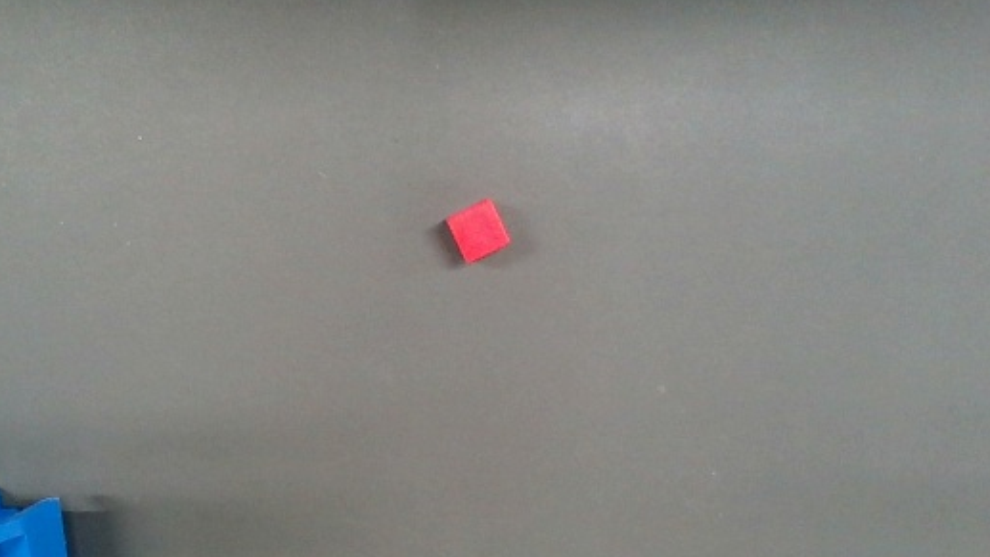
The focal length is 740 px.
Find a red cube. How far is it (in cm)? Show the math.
Location: (475, 234)
Endpoints: (467, 209), (490, 255)
Span in the image = sqrt((490 - 467)^2 + (255 - 209)^2) = 51 px
Real span: about 3.8 cm
Depth = focal length * real span / span in the image = 740 * 3.8 / 51 = 55.1 cm
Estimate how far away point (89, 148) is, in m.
0.569
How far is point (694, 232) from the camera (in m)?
0.571
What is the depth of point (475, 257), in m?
0.545
